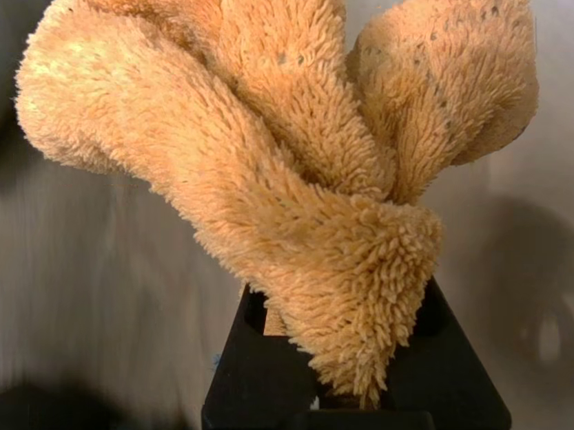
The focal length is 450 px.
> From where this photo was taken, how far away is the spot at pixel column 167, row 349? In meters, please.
0.438 meters
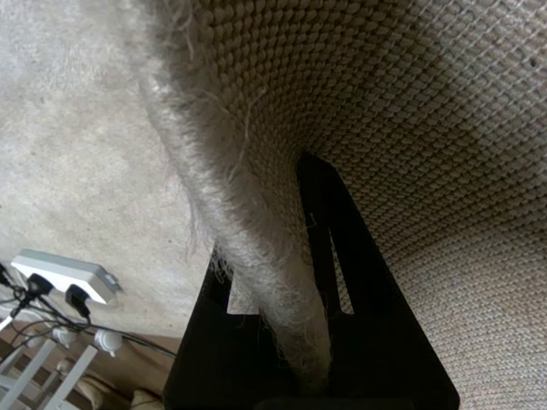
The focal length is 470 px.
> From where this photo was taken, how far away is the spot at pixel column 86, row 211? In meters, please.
0.506 meters
